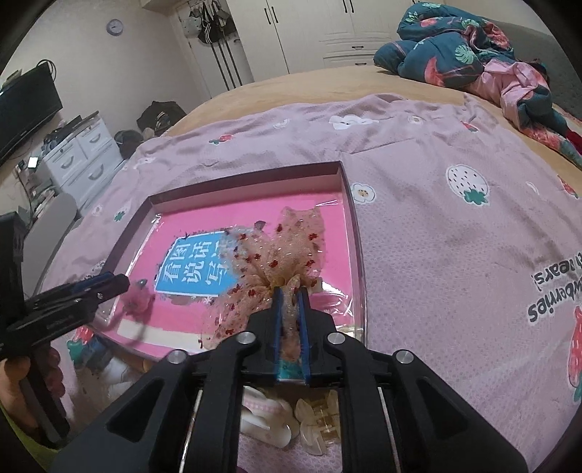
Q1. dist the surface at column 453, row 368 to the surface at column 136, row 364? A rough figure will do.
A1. about 27 cm

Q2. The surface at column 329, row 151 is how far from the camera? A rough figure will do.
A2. about 31 cm

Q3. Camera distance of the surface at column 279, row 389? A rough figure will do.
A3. about 12 cm

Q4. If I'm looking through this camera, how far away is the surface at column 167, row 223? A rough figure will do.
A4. about 31 cm

